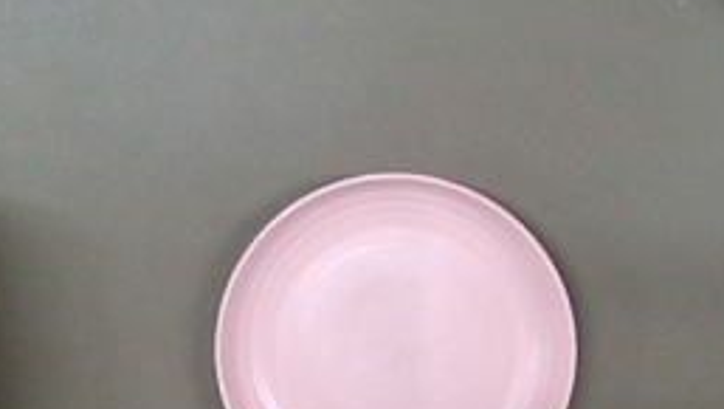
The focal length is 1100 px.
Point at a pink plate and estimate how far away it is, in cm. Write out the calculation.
Pixel: (395, 325)
Opposite edges: (215, 351), (576, 351)
Size in the image = 576 - 215 = 361 px
Actual size ≈ 20.1 cm
Depth = focal length * actual size / size in the image = 1100 * 20.1 / 361 = 61.2 cm
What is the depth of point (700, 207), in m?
0.602
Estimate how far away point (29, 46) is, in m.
0.605
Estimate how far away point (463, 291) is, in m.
0.616
